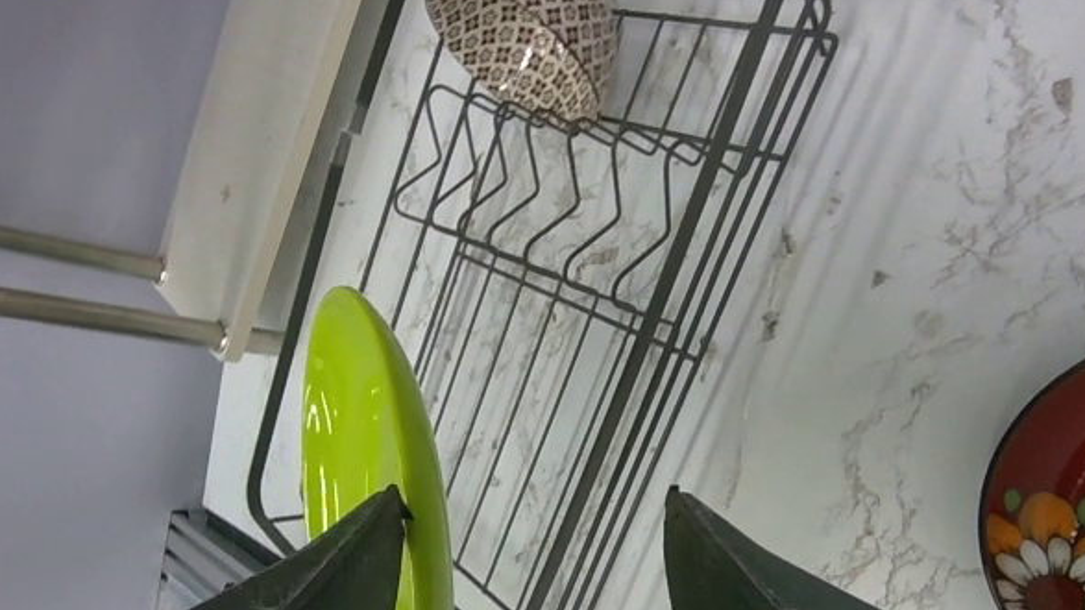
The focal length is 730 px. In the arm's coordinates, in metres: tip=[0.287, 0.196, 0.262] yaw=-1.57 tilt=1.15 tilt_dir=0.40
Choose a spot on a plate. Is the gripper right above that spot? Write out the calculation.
Plate: pixel (1060, 483)
Going straight down, the gripper lands at: (882, 503)
Error right in the picture ≈ 0.070 m
Error up in the picture ≈ 0.008 m
Picture right, in the arm's axes = (cos(yaw), sin(yaw)) = (cos(-1.57), sin(-1.57)) = (0.001, -1.000)
Picture up, in the arm's axes = (-sin(yaw), cos(yaw)) = (1.000, 0.001)
Move = error right · picture right + error up · picture up = 0.070 · (0.001, -1.000) + 0.008 · (1.000, 0.001) = (0.008, -0.070) m
Goal = tip + move = (0.287, 0.196) + (0.008, -0.070) = (0.295, 0.126) m
Distance to move = √(0.008² + (-0.070)²) = 0.070 m
Lined up (within 0.02 m)? 0.070 ≥ 0.02, so no
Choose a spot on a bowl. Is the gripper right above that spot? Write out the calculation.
Bowl: pixel (527, 26)
Going straight down, the gripper lands at: (882, 503)
Error right in the picture ≈ -0.131 m
Error up in the picture ≈ 0.249 m
Picture right, in the arm's axes = (cos(yaw), sin(yaw)) = (cos(-1.57), sin(-1.57)) = (0.001, -1.000)
Picture up, in the arm's axes = (-sin(yaw), cos(yaw)) = (1.000, 0.001)
Move = error right · picture right + error up · picture up = -0.131 · (0.001, -1.000) + 0.249 · (1.000, 0.001) = (0.249, 0.131) m
Goal = tip + move = (0.287, 0.196) + (0.249, 0.131) = (0.536, 0.327) m
Distance to move = √(0.249² + 0.131²) = 0.281 m
Lined up (within 0.02 m)? 0.281 ≥ 0.02, so no
